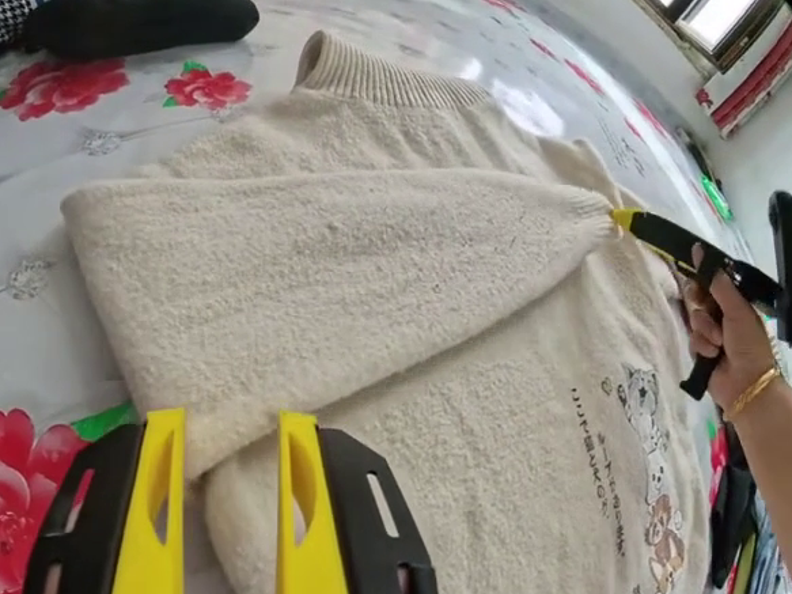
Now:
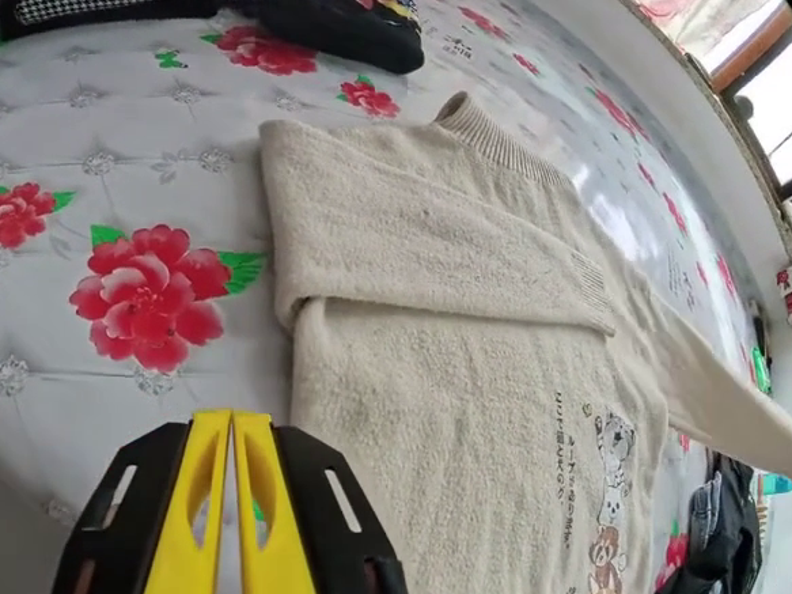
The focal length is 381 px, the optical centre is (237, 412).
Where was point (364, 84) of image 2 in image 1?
[195, 72]
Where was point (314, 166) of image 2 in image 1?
[146, 241]
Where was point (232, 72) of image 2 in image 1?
[25, 134]
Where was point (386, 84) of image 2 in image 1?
[223, 61]
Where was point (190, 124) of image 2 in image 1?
out of view
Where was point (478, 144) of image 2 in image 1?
[364, 91]
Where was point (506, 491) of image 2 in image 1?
[544, 554]
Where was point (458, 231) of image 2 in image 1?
[386, 233]
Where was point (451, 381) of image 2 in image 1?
[445, 465]
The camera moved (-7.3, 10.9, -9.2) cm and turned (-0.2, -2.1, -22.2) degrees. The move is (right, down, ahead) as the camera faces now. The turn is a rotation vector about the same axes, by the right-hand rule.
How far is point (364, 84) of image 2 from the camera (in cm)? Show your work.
Same point in image 1: (195, 72)
Lens distortion: too large to triangulate
Depth by eye ≈ 39.2 cm
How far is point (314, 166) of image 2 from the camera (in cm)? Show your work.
Same point in image 1: (146, 241)
Lens distortion: too large to triangulate
Depth by eye ≈ 29.8 cm
